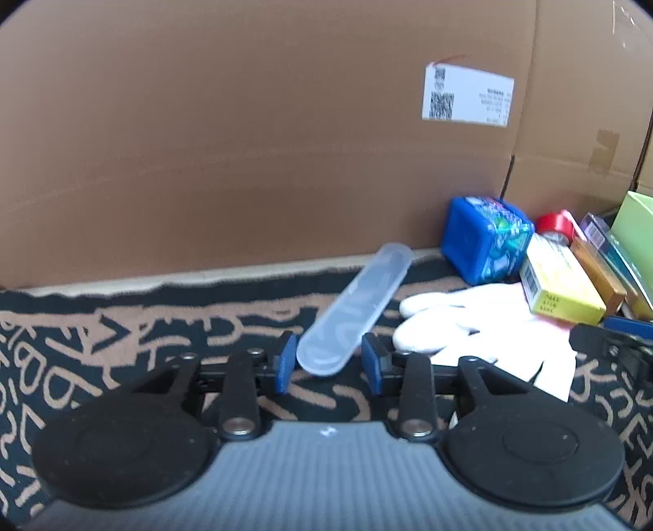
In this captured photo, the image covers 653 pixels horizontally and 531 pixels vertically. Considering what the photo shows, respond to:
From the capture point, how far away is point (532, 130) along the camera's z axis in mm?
201

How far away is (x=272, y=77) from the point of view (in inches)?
5.86

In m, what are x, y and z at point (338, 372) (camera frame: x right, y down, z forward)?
(0.006, 0.059, 0.162)

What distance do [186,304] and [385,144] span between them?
0.573 feet

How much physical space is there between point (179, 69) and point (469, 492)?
20.9 cm

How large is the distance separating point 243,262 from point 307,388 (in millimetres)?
114

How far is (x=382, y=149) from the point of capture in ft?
0.63

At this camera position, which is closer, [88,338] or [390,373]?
[390,373]

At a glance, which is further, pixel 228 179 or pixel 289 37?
pixel 228 179

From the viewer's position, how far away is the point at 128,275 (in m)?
0.21

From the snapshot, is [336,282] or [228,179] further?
[336,282]

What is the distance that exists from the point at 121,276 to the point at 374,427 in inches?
9.21

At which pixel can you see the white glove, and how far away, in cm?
(482, 322), 18.0 cm

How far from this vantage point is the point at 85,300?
19.0 centimetres

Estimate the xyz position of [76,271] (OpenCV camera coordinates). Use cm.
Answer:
(-21.4, 0.5, 19.5)

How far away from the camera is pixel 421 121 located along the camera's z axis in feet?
0.60

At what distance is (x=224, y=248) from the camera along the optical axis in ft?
0.71

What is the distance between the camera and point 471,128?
0.633ft
